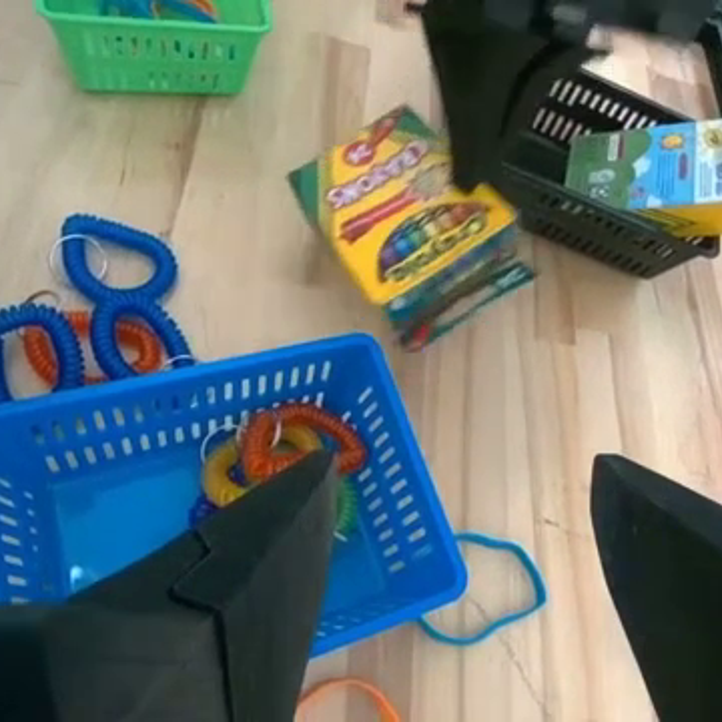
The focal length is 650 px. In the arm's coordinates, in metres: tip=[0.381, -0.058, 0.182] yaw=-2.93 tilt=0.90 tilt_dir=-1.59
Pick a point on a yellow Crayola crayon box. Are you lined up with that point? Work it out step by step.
Yellow Crayola crayon box: at (418, 233)
Where the gripper would land, going straight down: (311, 626)
Offset right in the image ≈ 0.023 m
Offset up in the image ≈ 0.154 m
Image right, in the arm's axes = (cos(yaw), sin(yaw)) = (cos(-2.93), sin(-2.93)) = (-0.978, -0.210)
Image up, in the arm's axes = (-sin(yaw), cos(yaw)) = (0.210, -0.978)
Move = offset right × image right + offset up × image up = 0.023 × (-0.978, -0.210) + 0.154 × (0.210, -0.978) = (0.010, -0.155) m
Target = tip + move = (0.381, -0.058) + (0.010, -0.155) = (0.391, -0.213) m
Length of the move = √(0.010² + (-0.155)²) = 0.155 m
Lined up (within 0.02 m)? 0.155 ≥ 0.02, so no
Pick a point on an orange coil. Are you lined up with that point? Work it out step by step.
Orange coil: at (137, 337)
Where the gripper would land, going straight down: (311, 626)
Offset right in the image ≈ -0.092 m
Offset up in the image ≈ 0.119 m
Image right, in the arm's axes = (cos(yaw), sin(yaw)) = (cos(-2.93), sin(-2.93)) = (-0.978, -0.210)
Image up, in the arm's axes = (-sin(yaw), cos(yaw)) = (0.210, -0.978)
Move = offset right × image right + offset up × image up = -0.092 × (-0.978, -0.210) + 0.119 × (0.210, -0.978) = (0.115, -0.097) m
Target = tip + move = (0.381, -0.058) + (0.115, -0.097) = (0.496, -0.155) m
Length of the move = √(0.115² + (-0.097)²) = 0.150 m
Lined up (within 0.02 m)? 0.150 ≥ 0.02, so no
